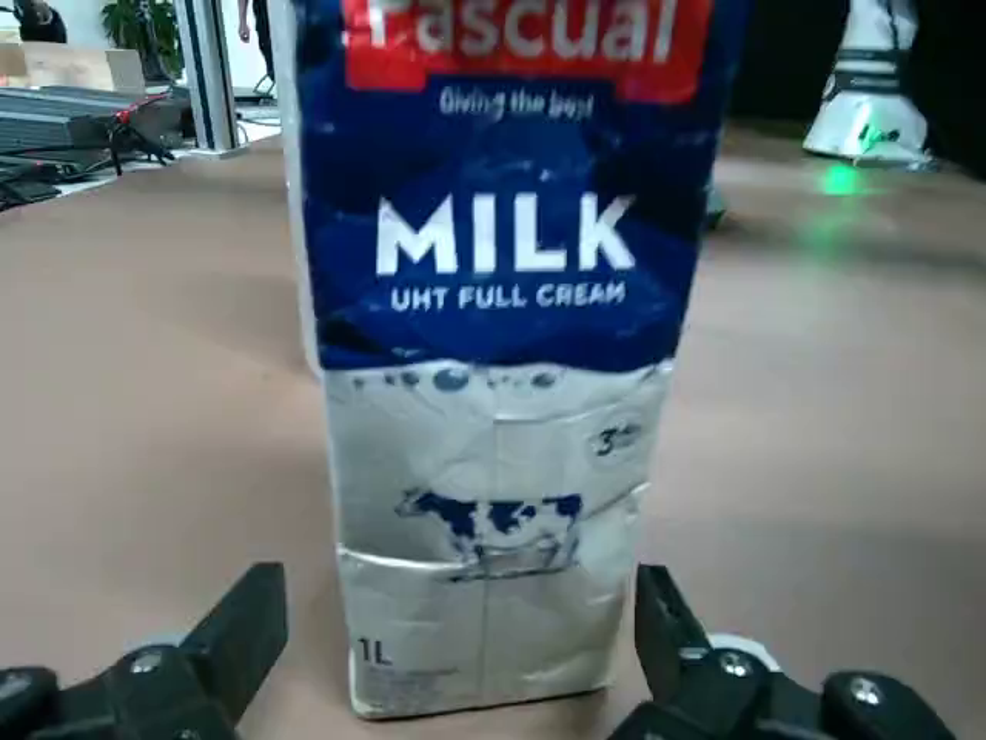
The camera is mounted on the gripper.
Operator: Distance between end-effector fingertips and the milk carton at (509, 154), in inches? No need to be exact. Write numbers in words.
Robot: four inches
